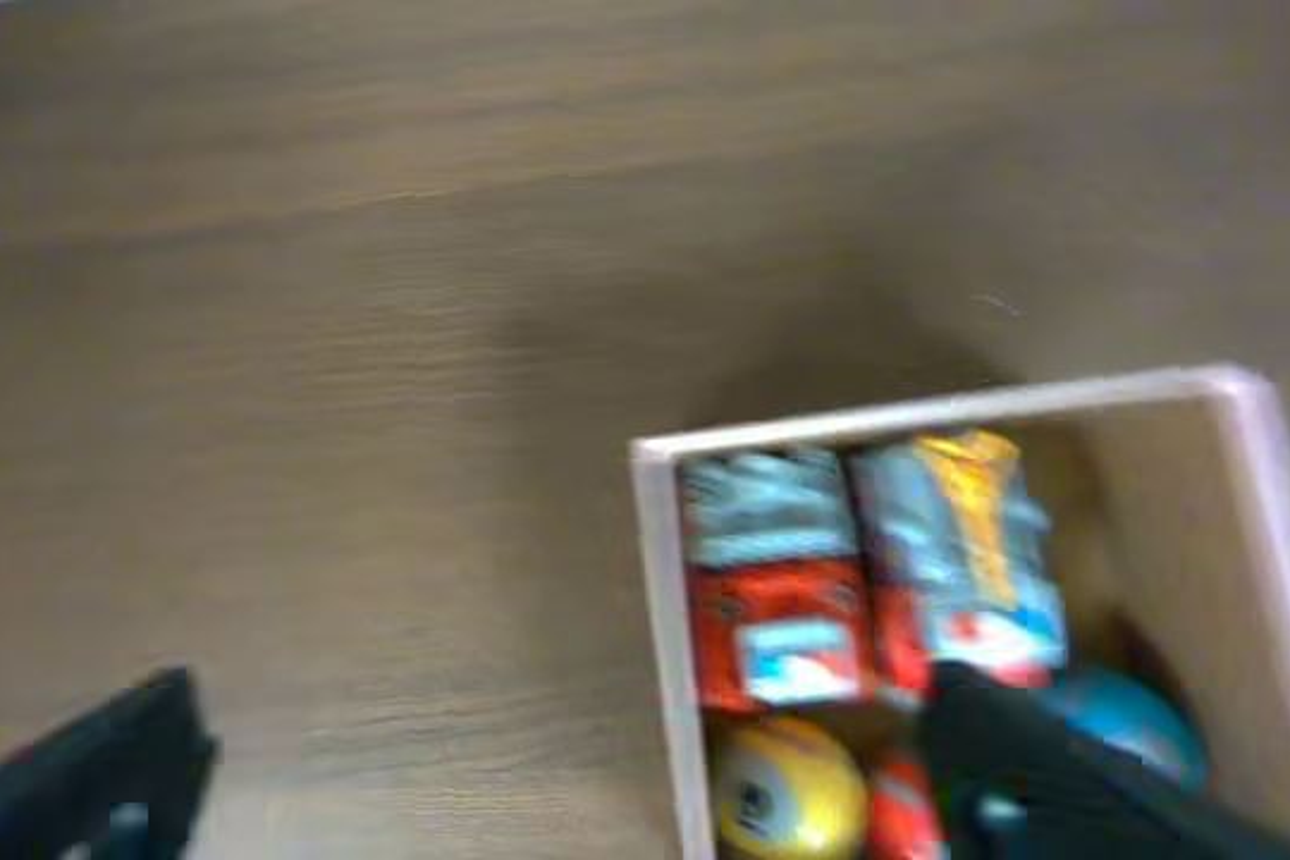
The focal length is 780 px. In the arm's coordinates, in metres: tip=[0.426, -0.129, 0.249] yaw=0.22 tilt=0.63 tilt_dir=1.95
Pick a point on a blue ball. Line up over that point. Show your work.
Blue ball: pixel (1107, 705)
Spot straight below the gripper: (636, 602)
Gap right in the image ≈ 0.176 m
Gap up in the image ≈ -0.034 m
Image right, in the arm's axes = (cos(yaw), sin(yaw)) = (cos(0.22), sin(0.22)) = (0.976, 0.218)
Image up, in the arm's axes = (-sin(yaw), cos(yaw)) = (-0.218, 0.976)
Move = gap right × image right + gap up × image up = 0.176 × (0.976, 0.218) + (-0.034) × (-0.218, 0.976) = (0.179, 0.005) m
New position = tip + move = (0.426, -0.129) + (0.179, 0.005) = (0.605, -0.124) m
Distance to move = √(0.179² + 0.005²) = 0.179 m
Lined up before the move (within 0.02 m)? 0.179 ≥ 0.02, so no
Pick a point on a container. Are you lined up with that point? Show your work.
Container: pixel (1159, 462)
Spot straight below the gripper: (636, 602)
Gap right in the image ≈ 0.196 m
Gap up in the image ≈ 0.056 m
Image right, in the arm's axes = (cos(yaw), sin(yaw)) = (cos(0.22), sin(0.22)) = (0.976, 0.218)
Image up, in the arm's axes = (-sin(yaw), cos(yaw)) = (-0.218, 0.976)
Move = gap right × image right + gap up × image up = 0.196 × (0.976, 0.218) + 0.056 × (-0.218, 0.976) = (0.179, 0.097) m
New position = tip + move = (0.426, -0.129) + (0.179, 0.097) = (0.605, -0.032) m
Distance to move = √(0.179² + 0.097²) = 0.204 m
Lined up (within 0.02 m)? 0.204 ≥ 0.02, so no
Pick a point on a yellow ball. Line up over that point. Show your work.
Yellow ball: pixel (789, 791)
Spot straight below the gripper: (636, 602)
Gap right in the image ≈ 0.058 m
Gap up in the image ≈ -0.066 m
Image right, in the arm's axes = (cos(yaw), sin(yaw)) = (cos(0.22), sin(0.22)) = (0.976, 0.218)
Image up, in the arm's axes = (-sin(yaw), cos(yaw)) = (-0.218, 0.976)
Move = gap right × image right + gap up × image up = 0.058 × (0.976, 0.218) + (-0.066) × (-0.218, 0.976) = (0.071, -0.052) m
New position = tip + move = (0.426, -0.129) + (0.071, -0.052) = (0.497, -0.181) m
Distance to move = √(0.071² + (-0.052)²) = 0.088 m
Lined up before the move (within 0.02 m)? 0.088 ≥ 0.02, so no
